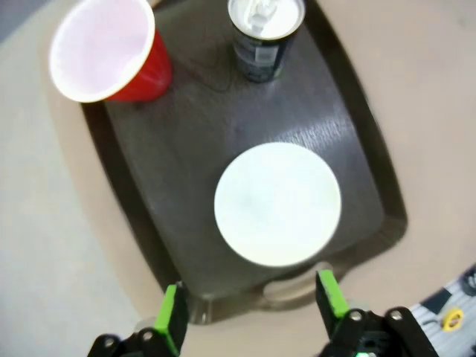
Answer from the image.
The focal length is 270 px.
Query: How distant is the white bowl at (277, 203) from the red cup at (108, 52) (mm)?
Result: 209 millimetres
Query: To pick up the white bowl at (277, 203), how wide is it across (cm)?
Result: 11.4 centimetres
